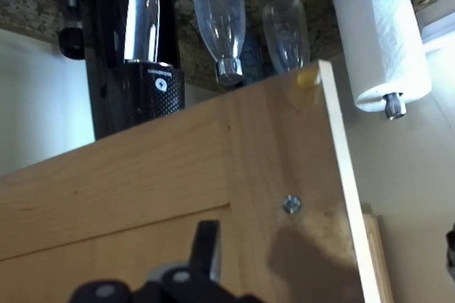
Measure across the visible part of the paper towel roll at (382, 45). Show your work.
Physical size ≈ 13.9 cm
Edges: (344, 53), (420, 38)
Size in the image = √((420 − 344)² + (53 − 38)²) = 77 px
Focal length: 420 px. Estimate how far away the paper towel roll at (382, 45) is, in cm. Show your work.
Distance = focal length × physical size ÷ size in the image = 420 × 13.9 ÷ 77 = 75.8 cm
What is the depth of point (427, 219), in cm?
88.3
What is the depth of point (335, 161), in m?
0.179
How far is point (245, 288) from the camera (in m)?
0.190
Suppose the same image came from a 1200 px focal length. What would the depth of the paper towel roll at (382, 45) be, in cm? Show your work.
Distance = focal length × physical size ÷ size in the image = 1200 × 13.9 ÷ 77 = 216.6 cm
